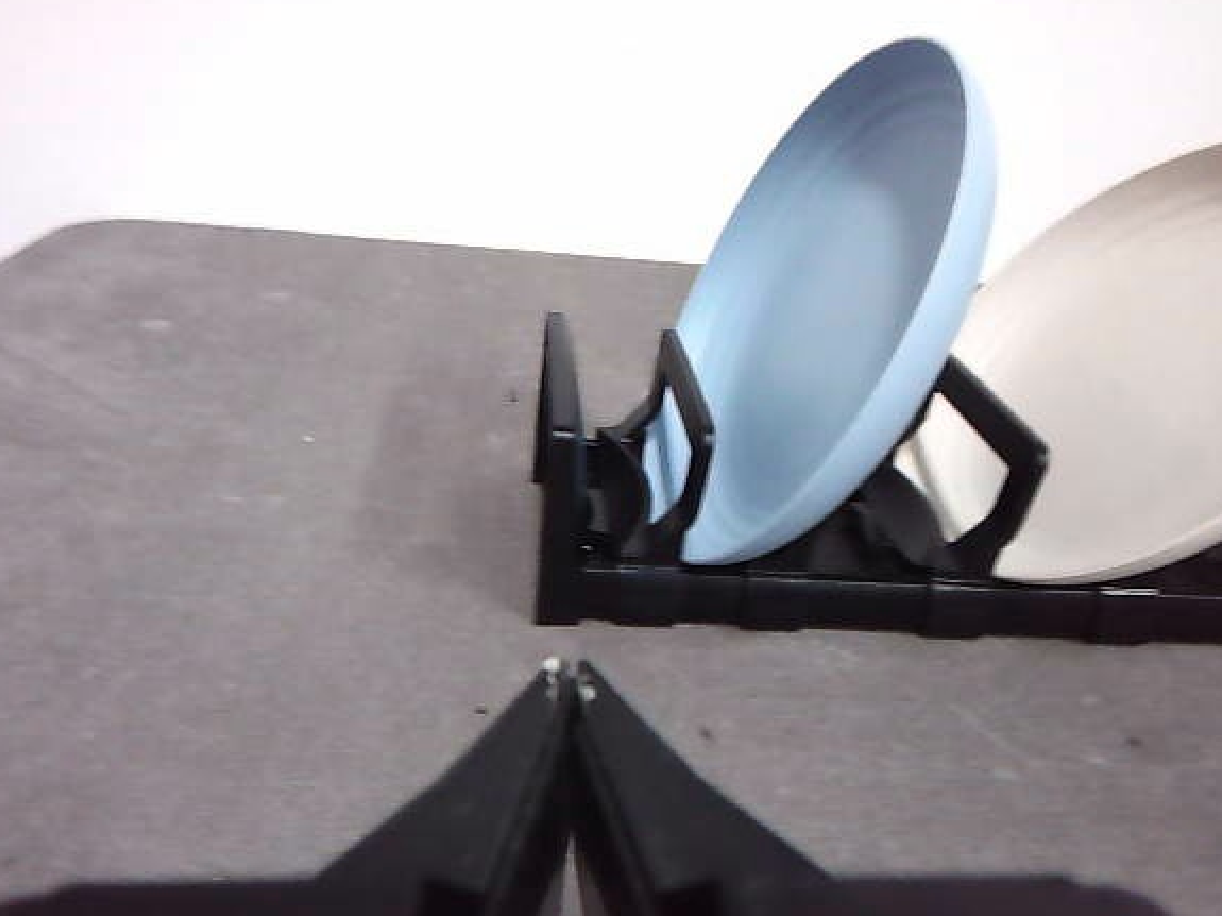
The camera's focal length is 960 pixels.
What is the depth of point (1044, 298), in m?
0.437
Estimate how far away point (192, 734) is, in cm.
29.5
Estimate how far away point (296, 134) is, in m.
0.713
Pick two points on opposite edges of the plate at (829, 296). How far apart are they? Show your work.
Real size ≈ 17.8 cm
Edges: (689, 559), (960, 66)
Apparent size = √((960 − 689)² + (559 − 66)²) = 563 px
